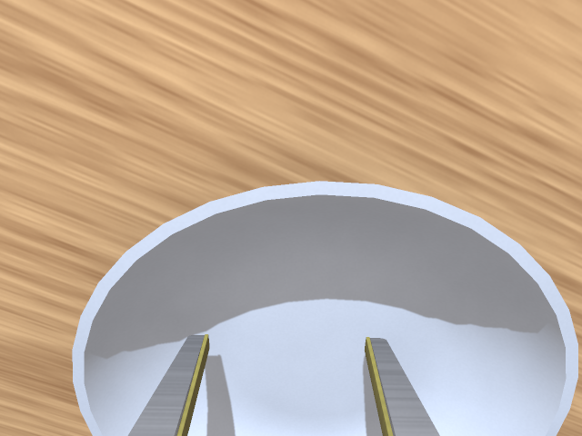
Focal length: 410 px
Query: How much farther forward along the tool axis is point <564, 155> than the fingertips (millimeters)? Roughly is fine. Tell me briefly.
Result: 10 millimeters more.
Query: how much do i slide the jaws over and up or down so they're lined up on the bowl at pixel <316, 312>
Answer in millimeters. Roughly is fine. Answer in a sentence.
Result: You'd go 9 millimeters to the right and 6 millimeters up.
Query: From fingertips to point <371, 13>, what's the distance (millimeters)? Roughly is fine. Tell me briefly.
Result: Something like 89 millimeters.
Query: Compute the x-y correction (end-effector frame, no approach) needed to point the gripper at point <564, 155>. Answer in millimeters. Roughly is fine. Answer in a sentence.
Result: I'd say 71 millimeters to the right and 54 millimeters up.
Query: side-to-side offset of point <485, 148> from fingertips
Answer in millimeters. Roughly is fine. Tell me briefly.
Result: Close to 50 millimeters to the right.
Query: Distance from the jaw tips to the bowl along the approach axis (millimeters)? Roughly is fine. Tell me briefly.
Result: 7 millimeters or so.
